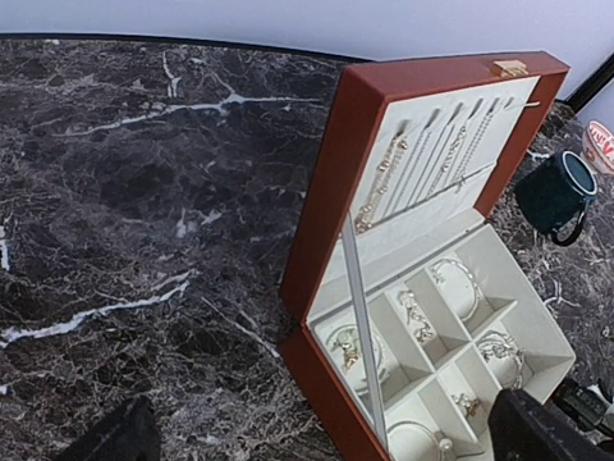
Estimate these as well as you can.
the box at (422, 319) distance (gripper tips) ... 12 in
hand lateral shift for the mixed jewelry at (496, 345) ... Right by 7 in
